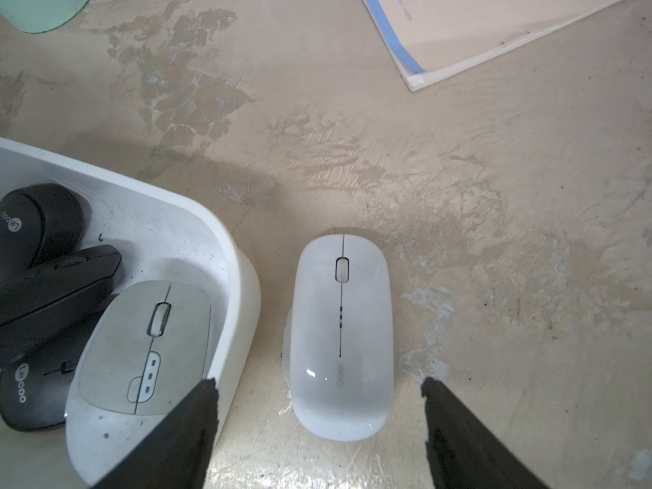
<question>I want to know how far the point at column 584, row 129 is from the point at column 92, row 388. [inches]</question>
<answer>13</answer>
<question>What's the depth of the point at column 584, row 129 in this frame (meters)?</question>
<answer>0.19</answer>
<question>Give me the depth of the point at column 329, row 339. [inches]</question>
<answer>6</answer>
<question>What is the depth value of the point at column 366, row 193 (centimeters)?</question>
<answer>20</answer>
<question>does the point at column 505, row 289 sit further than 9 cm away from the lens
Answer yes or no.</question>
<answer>yes</answer>
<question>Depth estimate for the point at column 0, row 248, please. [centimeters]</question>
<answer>18</answer>
